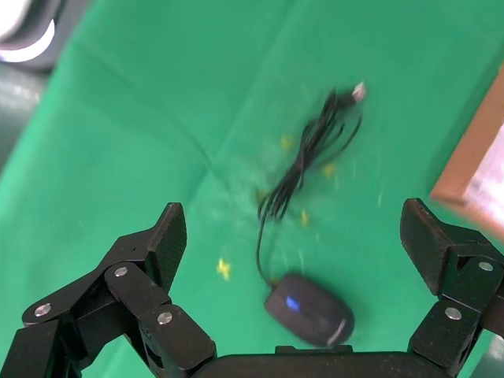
To fit around the black mouse at (309, 310), the fingers should spread 56 mm.
The scene depth at the black mouse at (309, 310) is 358 mm.
